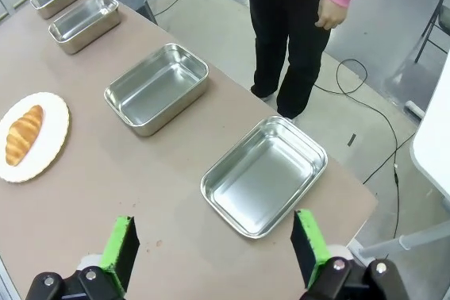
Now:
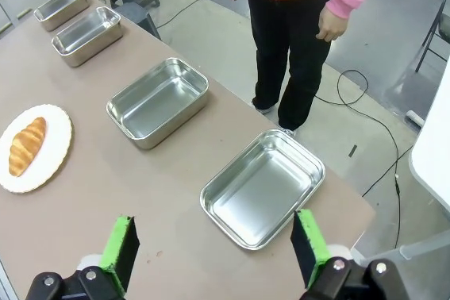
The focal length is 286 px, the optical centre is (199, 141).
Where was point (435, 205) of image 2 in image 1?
[433, 195]
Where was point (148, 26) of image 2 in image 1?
[146, 14]
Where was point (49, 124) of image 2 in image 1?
[46, 112]
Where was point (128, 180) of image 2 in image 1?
[126, 168]
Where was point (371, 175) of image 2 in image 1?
[370, 164]
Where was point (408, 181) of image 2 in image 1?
[407, 171]
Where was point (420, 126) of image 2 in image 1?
[419, 117]
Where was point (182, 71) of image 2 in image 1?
[181, 57]
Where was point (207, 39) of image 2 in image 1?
[205, 27]
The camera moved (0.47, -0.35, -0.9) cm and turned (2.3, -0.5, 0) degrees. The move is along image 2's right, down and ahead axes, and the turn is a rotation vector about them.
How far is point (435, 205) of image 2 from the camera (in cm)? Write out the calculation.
Match in image 1: (433, 195)
Lens distortion: too large to triangulate
Depth ≈ 120.4 cm
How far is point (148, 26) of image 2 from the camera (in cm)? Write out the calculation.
Match in image 1: (146, 14)
Lens distortion: too large to triangulate
Depth ≈ 158.1 cm
